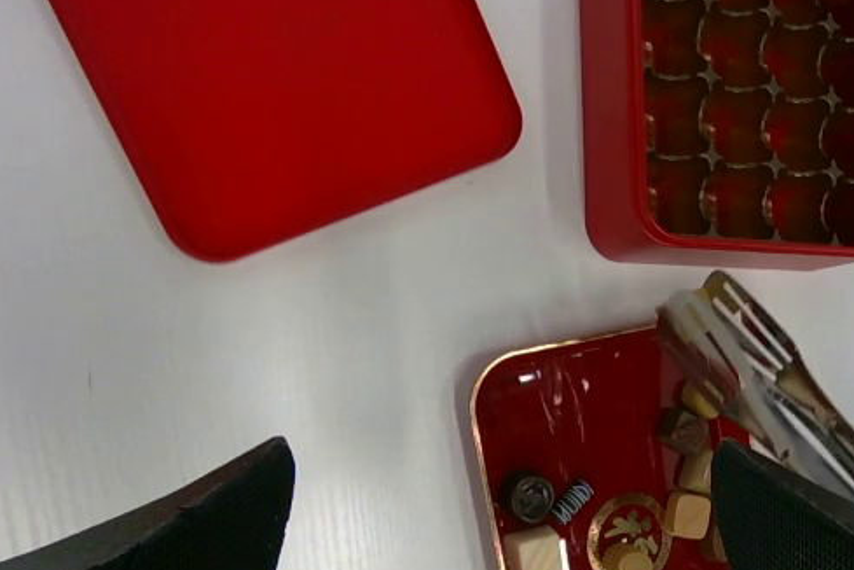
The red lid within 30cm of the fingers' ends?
yep
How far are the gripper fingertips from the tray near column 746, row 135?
29.5cm
